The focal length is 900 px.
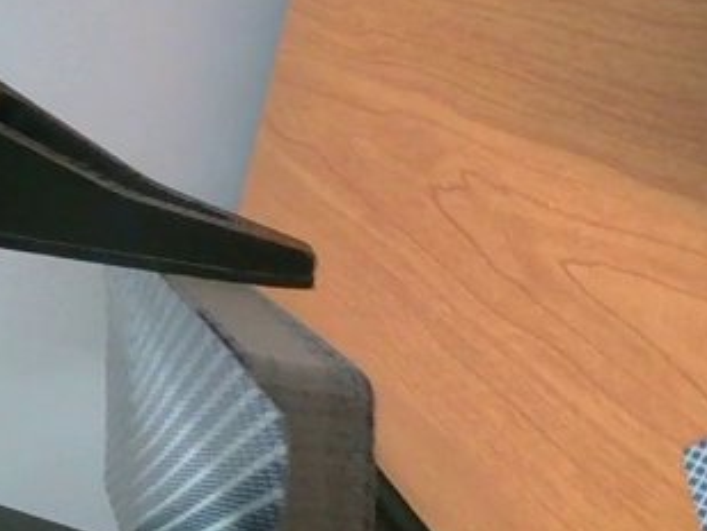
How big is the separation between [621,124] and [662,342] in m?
0.07

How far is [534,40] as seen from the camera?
1.053 feet

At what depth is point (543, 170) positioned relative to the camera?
311 millimetres

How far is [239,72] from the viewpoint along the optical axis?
0.56 meters

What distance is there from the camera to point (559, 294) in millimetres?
298

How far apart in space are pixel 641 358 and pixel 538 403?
0.05 m

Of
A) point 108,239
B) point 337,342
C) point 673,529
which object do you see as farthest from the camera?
point 337,342

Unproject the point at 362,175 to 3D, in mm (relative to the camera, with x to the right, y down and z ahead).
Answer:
(4, -42, 421)

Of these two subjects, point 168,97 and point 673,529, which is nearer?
point 673,529

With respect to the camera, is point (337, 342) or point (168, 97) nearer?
point (337, 342)

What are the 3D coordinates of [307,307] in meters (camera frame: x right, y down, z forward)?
(-0.023, 0.022, 0.459)

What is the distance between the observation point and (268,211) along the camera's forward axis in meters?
0.51

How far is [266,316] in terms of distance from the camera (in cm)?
12.3

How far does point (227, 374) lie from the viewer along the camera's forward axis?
0.11 m

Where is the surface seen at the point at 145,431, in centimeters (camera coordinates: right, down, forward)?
(-3.6, 2.9, 15.5)

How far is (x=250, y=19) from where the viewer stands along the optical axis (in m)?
0.56

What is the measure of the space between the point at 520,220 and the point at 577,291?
40mm

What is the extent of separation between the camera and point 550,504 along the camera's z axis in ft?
0.96

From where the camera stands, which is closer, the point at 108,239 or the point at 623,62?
the point at 108,239

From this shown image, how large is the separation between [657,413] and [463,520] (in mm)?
102

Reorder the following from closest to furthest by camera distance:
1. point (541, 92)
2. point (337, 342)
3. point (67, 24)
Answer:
1. point (541, 92)
2. point (337, 342)
3. point (67, 24)

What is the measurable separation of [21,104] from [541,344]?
0.20 meters

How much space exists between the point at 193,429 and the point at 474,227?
23.0 centimetres
